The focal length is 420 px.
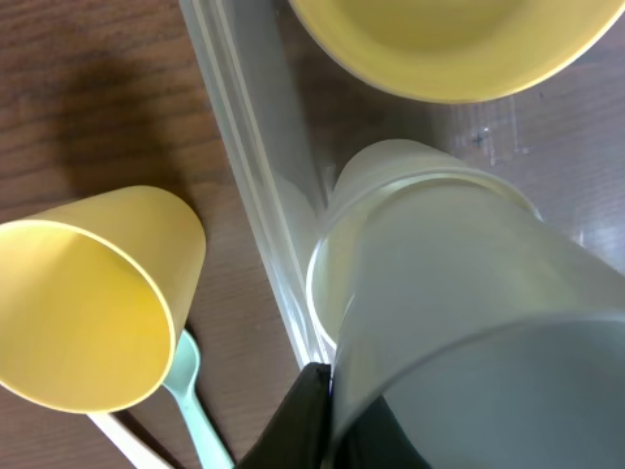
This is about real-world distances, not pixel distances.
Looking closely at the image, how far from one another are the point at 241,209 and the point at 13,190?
11.6 centimetres

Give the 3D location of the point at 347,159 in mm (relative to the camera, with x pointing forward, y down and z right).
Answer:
(210, -37, 17)

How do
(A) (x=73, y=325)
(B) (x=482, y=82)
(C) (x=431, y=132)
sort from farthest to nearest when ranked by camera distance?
(C) (x=431, y=132)
(A) (x=73, y=325)
(B) (x=482, y=82)

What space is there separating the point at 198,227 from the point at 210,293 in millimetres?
42

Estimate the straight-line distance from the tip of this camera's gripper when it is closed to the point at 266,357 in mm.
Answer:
166

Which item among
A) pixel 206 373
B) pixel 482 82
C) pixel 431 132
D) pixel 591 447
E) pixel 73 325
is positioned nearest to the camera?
pixel 591 447

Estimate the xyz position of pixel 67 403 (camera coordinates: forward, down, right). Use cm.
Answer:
(16.1, 6.3, -9.2)

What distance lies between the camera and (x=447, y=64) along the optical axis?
156 mm

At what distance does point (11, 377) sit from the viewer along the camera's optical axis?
15.7 centimetres

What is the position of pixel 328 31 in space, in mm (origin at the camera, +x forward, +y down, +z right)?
(131, -63, 5)

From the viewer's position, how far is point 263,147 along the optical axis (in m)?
0.208

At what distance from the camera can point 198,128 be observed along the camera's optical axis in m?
0.206

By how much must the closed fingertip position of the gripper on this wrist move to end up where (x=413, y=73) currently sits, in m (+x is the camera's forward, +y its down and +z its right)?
(0.048, -0.089, 0.032)

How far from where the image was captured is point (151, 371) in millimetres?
165

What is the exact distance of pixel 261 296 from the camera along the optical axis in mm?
239

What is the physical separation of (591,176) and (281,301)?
0.578 feet

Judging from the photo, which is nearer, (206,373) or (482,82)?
(482,82)

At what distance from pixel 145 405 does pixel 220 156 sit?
16.8cm

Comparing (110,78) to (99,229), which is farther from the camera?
(110,78)

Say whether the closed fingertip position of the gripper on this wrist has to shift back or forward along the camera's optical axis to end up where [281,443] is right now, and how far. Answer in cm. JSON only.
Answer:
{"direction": "back", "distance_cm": 3.3}

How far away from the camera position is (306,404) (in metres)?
0.074

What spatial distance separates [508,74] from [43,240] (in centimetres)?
18.7

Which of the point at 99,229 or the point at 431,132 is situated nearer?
the point at 99,229

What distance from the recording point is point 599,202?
0.215m

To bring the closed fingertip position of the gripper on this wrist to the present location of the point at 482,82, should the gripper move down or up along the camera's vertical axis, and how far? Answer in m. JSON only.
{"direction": "up", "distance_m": 0.085}

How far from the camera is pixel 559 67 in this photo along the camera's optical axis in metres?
0.132

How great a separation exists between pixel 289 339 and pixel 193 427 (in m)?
0.087
